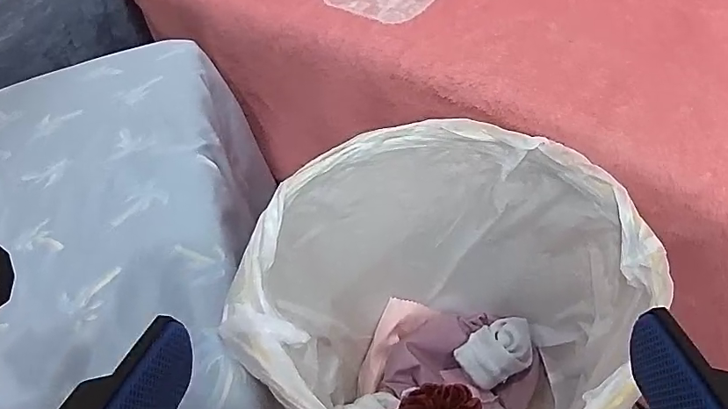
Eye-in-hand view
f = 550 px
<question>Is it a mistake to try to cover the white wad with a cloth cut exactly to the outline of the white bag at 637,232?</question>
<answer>no</answer>
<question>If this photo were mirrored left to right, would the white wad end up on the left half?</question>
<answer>yes</answer>
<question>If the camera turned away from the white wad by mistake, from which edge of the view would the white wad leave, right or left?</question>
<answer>right</answer>
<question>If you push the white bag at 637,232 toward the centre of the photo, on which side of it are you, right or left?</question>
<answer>right</answer>
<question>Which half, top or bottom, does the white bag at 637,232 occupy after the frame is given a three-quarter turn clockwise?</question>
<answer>top</answer>
